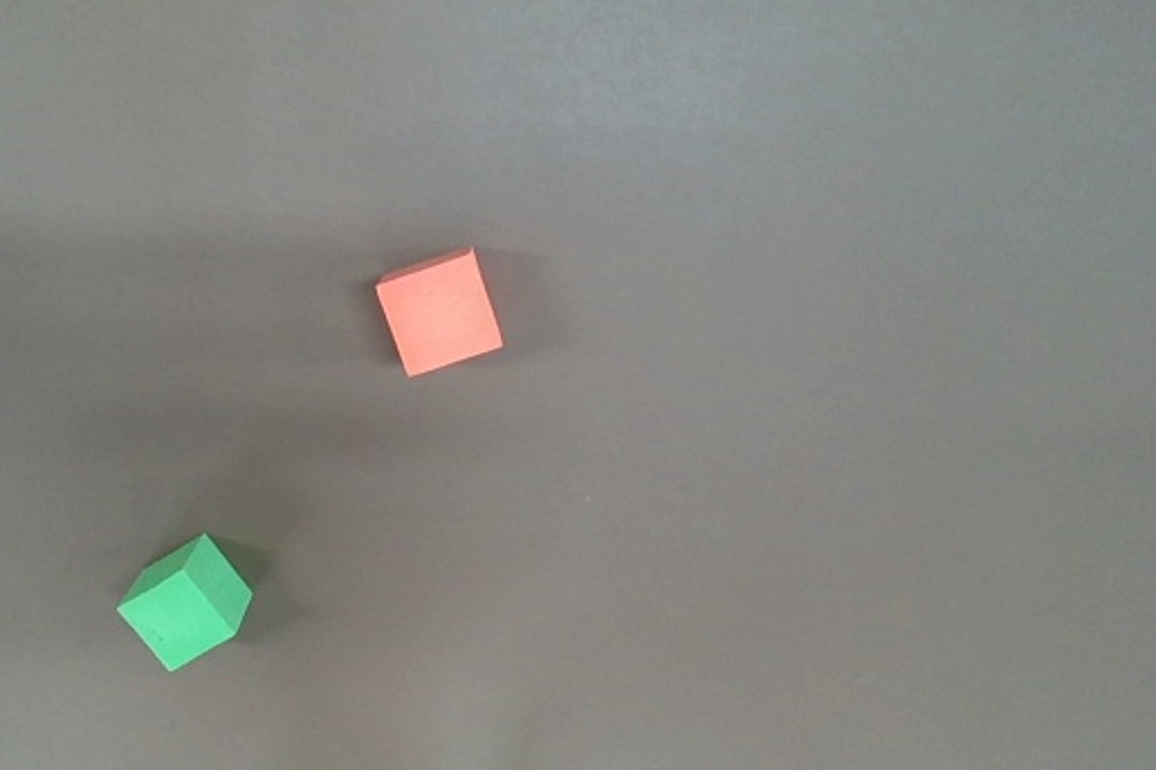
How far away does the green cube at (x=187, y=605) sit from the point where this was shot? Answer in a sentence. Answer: Relative to the camera, the green cube at (x=187, y=605) sits at a depth of 0.60 metres.
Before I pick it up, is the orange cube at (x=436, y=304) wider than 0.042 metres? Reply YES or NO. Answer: YES
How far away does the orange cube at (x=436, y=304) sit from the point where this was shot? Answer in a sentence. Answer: From the viewpoint of this photo, the orange cube at (x=436, y=304) is 0.53 metres away.
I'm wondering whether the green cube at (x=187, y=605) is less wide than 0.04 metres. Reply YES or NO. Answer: NO
